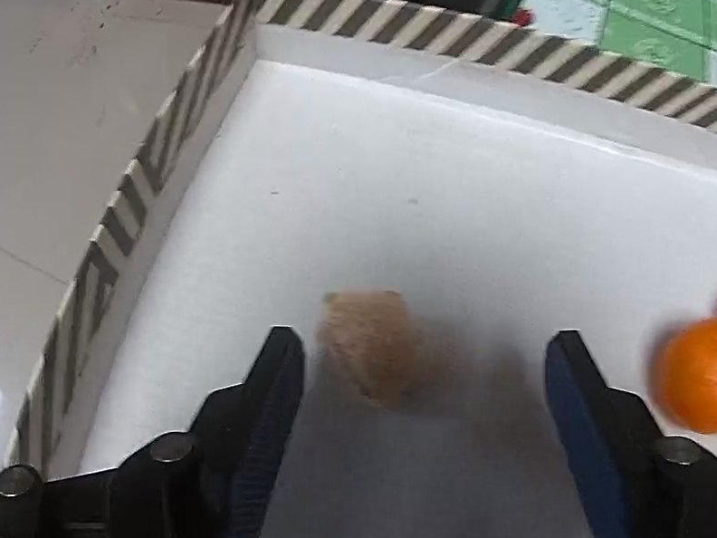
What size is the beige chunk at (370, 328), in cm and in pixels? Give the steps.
True size ≈ 2.7 cm
Endpoints: (370, 291), (370, 399)
Size in the image = 399 - 291 = 108 px
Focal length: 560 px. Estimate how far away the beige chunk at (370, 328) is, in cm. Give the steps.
Depth = focal length · true size / size in the image = 560 · 2.7 / 108 = 14.0 cm
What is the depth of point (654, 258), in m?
0.177
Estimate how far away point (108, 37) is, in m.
1.355
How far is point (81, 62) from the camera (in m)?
1.301
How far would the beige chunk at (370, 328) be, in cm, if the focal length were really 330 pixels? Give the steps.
Depth = focal length · true size / size in the image = 330 · 2.7 / 108 = 8.3 cm
